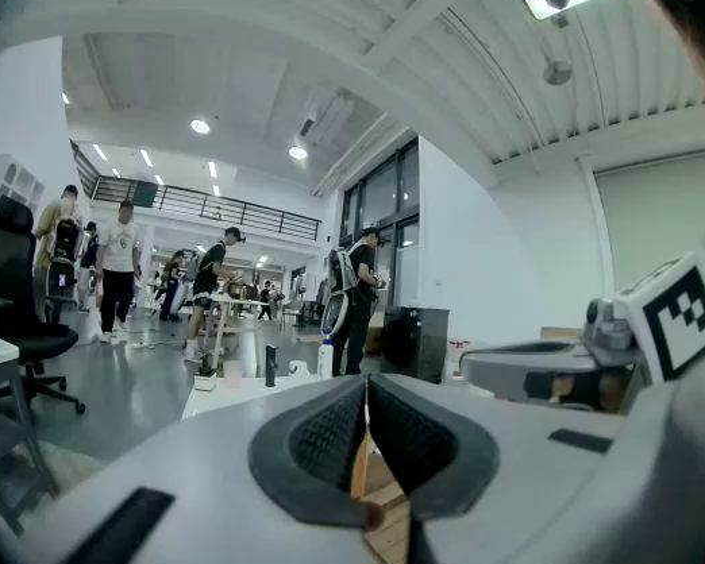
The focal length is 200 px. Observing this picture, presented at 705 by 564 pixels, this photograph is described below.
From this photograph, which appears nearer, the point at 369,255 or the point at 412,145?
the point at 369,255

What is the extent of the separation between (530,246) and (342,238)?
489.4 centimetres

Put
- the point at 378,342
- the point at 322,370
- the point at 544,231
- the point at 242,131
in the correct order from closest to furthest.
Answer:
1. the point at 322,370
2. the point at 544,231
3. the point at 378,342
4. the point at 242,131

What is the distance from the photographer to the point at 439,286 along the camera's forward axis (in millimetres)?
2681

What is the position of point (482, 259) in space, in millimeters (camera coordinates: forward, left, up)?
(2178, -1575, 262)

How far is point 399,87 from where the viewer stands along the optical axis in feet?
3.671

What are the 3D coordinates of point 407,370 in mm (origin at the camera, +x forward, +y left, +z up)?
(1953, -553, -913)

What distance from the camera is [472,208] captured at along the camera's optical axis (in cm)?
232.8

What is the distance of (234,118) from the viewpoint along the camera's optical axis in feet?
14.454

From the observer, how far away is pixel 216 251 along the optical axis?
2.119 m

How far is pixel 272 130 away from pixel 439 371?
712.1cm

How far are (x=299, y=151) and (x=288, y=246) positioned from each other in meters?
2.893

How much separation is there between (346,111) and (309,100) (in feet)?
2.883

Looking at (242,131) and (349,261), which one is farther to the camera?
(242,131)

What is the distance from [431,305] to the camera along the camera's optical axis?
2.757m

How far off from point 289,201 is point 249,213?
1423 millimetres

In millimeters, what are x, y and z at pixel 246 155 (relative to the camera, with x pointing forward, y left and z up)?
(5452, 3433, 3997)

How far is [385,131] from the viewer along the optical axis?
3957 mm

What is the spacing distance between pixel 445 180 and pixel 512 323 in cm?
224.5

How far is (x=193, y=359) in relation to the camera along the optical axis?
6.294 feet

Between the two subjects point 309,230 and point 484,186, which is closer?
point 484,186

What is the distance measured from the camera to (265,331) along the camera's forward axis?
4.146 metres

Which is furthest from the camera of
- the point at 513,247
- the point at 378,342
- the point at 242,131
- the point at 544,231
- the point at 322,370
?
the point at 242,131
